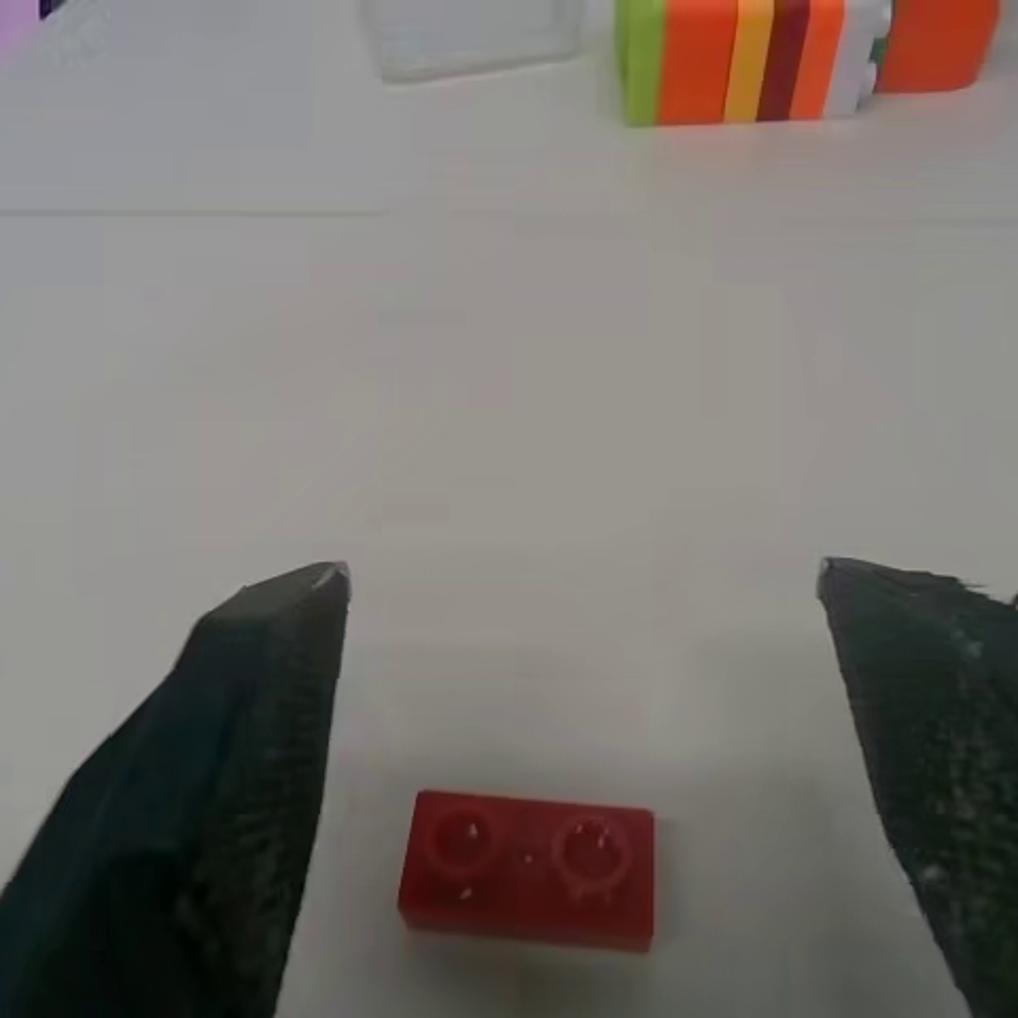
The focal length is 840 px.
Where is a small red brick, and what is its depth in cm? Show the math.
Position in the image: (531, 868)
Edge pixels: (406, 859), (653, 882)
Apparent span = sqrt((653 - 406)^2 + (882 - 859)^2) = 248 px
Actual span ≈ 3.3 cm
Depth = focal length * actual span / apparent span = 840 * 3.3 / 248 = 11.2 cm
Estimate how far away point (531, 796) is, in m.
0.124
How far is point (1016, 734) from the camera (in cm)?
6.5
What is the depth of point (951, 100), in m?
0.274
